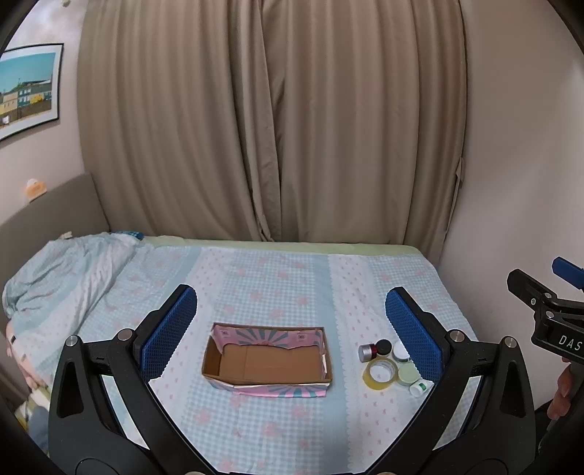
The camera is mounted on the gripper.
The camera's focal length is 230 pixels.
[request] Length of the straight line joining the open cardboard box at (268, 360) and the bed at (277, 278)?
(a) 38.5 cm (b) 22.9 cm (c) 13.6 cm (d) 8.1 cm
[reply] a
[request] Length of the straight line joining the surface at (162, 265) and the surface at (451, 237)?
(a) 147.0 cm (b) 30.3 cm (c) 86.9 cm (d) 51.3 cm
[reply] a
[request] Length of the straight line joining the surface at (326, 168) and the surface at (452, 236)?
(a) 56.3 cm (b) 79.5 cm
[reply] b
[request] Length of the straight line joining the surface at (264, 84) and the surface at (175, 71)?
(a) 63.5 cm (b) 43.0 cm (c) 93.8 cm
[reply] b
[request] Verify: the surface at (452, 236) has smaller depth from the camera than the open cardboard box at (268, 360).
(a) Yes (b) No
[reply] b
